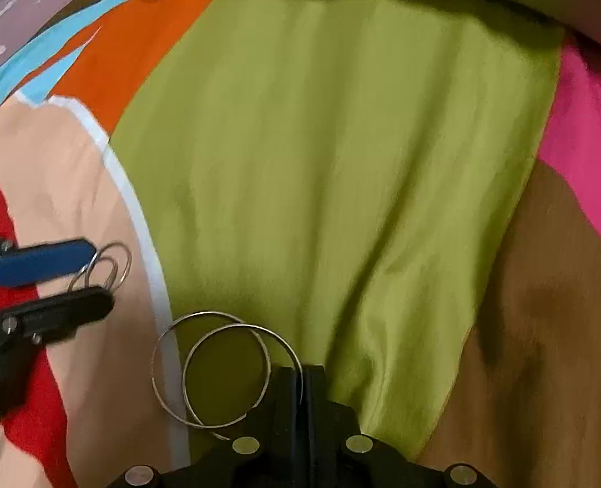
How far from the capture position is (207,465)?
65mm

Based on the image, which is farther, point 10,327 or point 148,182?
point 148,182

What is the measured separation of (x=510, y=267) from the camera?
114mm

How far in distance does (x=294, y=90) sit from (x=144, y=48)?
15.7 cm

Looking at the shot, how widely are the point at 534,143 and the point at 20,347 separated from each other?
226 mm

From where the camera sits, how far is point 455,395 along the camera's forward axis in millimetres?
104

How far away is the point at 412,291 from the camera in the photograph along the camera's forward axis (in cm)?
12.2

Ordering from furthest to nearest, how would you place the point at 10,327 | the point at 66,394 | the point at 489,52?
the point at 489,52
the point at 66,394
the point at 10,327

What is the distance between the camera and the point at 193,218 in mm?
151

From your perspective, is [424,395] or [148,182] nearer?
[424,395]

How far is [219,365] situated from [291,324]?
1.25 inches

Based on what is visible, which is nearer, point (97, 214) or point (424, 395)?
point (424, 395)

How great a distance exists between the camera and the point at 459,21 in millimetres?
141

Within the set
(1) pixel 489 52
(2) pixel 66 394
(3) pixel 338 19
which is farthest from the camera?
(3) pixel 338 19

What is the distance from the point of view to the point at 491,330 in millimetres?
110

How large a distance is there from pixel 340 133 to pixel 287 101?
0.115ft

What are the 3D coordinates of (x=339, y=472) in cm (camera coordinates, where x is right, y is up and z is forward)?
(1.0, -5.4, 6.8)

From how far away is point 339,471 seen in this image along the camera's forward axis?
0.225 ft

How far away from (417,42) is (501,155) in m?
0.074

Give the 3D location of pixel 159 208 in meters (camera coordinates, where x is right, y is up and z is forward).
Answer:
(-0.069, 0.019, 0.158)

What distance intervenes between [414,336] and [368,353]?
0.019 meters

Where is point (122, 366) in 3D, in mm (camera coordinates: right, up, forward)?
(-74, -49, 121)

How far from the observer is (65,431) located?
4.26 inches
